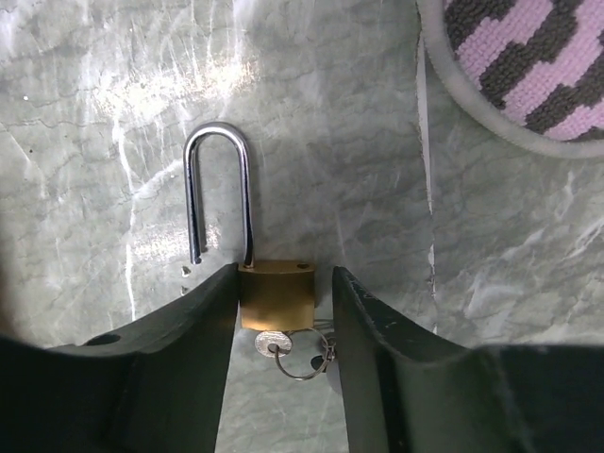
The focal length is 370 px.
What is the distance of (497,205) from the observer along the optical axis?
0.466ft

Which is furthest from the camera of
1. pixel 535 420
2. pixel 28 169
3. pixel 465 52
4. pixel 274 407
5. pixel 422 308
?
pixel 274 407

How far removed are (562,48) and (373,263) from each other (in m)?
0.093

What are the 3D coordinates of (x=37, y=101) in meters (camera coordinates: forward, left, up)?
(0.127, 0.091, 0.044)

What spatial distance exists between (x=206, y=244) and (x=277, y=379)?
76 millimetres

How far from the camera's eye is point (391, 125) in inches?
5.13

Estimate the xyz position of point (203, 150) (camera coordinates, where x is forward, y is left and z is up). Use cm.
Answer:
(13.3, 3.5, 2.8)

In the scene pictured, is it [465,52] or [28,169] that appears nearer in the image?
[465,52]

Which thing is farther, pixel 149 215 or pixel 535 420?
pixel 149 215

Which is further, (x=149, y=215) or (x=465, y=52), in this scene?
(x=149, y=215)

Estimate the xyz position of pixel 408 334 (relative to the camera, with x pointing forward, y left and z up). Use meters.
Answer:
(0.082, -0.024, -0.023)

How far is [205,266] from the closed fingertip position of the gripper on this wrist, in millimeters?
33

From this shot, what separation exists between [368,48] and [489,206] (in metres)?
0.075

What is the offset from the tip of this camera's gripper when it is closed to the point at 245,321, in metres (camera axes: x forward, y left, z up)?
(0.000, 0.016, -0.020)

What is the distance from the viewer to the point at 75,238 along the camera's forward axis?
0.146 metres

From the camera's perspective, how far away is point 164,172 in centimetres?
13.6

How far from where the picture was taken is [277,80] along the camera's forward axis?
12.5cm

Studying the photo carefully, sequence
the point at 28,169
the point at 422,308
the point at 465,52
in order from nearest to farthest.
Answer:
the point at 465,52, the point at 28,169, the point at 422,308

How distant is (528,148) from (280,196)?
0.286ft

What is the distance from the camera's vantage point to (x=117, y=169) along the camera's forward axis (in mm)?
136

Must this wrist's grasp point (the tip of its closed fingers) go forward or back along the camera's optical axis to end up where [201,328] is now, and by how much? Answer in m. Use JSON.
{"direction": "back", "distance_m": 0.057}

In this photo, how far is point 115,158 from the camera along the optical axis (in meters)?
0.134

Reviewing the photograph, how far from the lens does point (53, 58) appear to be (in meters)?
0.121

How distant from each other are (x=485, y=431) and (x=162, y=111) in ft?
0.425

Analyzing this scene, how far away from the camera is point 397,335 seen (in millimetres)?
81

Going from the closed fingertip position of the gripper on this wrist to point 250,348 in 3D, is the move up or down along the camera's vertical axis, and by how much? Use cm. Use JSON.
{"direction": "down", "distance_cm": 3.7}

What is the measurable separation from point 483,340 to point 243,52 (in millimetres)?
156
